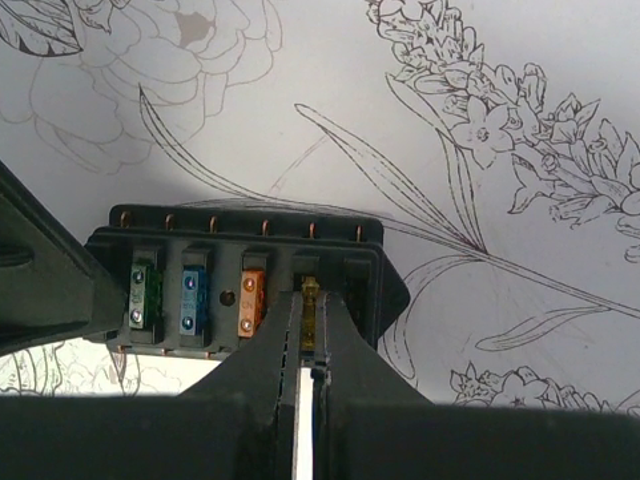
[request] Along the viewing direction, how far away is pixel (160, 390)?
[reply] 190 mm
[request] Please estimate how far pixel (293, 164) lies from pixel (407, 9).
[reply] 65 mm
[request] How far is it from pixel (120, 350) over to pixel (236, 128)?
[reply] 87 mm
[request] Based on this photo, what's the distance between pixel (225, 44) and pixel (160, 390)?
[reply] 126 mm
